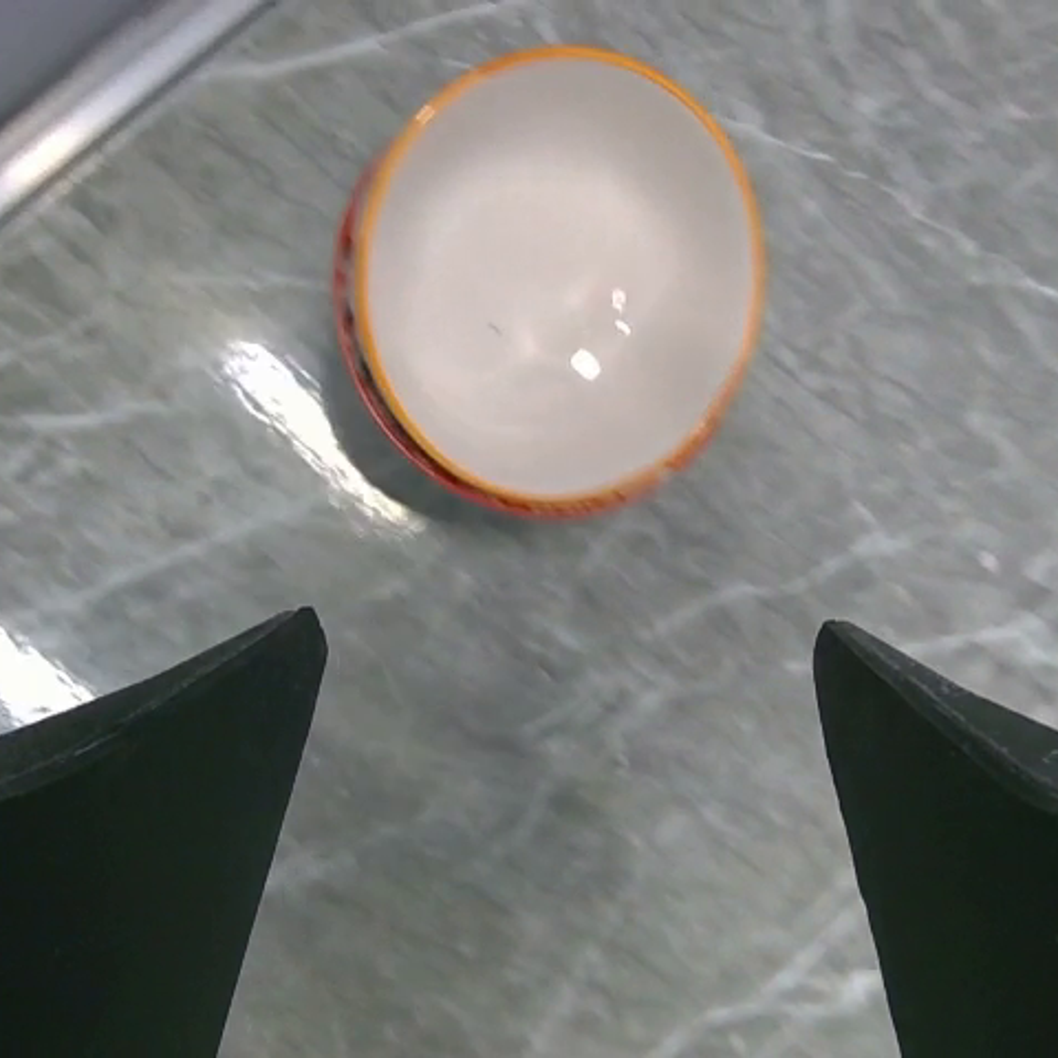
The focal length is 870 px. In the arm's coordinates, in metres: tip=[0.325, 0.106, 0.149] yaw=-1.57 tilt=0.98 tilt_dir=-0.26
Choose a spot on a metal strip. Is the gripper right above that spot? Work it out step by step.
Metal strip: pixel (133, 67)
Where the gripper would land: (428, 606)
Offset right in the picture ≈ -0.092 m
Offset up in the picture ≈ 0.161 m
Picture right, in the arm's axes = (cos(yaw), sin(yaw)) = (cos(-1.57), sin(-1.57)) = (0.001, -1.000)
Picture up, in the arm's axes = (-sin(yaw), cos(yaw)) = (1.000, 0.001)
Move = offset right × picture right + offset up × picture up = -0.092 × (0.001, -1.000) + 0.161 × (1.000, 0.001) = (0.161, 0.092) m
Goal = tip + move = (0.325, 0.106) + (0.161, 0.092) = (0.486, 0.198) m
Length of the move = √(0.161² + 0.092²) = 0.185 m
Lined up (within 0.02 m)? 0.185 ≥ 0.02, so no
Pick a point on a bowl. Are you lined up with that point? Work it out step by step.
Bowl: pixel (554, 281)
Where the gripper would land: (428, 606)
Offset right in the picture ≈ 0.021 m
Offset up in the picture ≈ 0.090 m
Picture right, in the arm's axes = (cos(yaw), sin(yaw)) = (cos(-1.57), sin(-1.57)) = (0.001, -1.000)
Picture up, in the arm's axes = (-sin(yaw), cos(yaw)) = (1.000, 0.001)
Move = offset right × picture right + offset up × picture up = 0.021 × (0.001, -1.000) + 0.090 × (1.000, 0.001) = (0.090, -0.021) m
Goal = tip + move = (0.325, 0.106) + (0.090, -0.021) = (0.415, 0.085) m
Length of the move = √(0.090² + (-0.021)²) = 0.092 m
Lined up (within 0.02 m)? 0.092 ≥ 0.02, so no
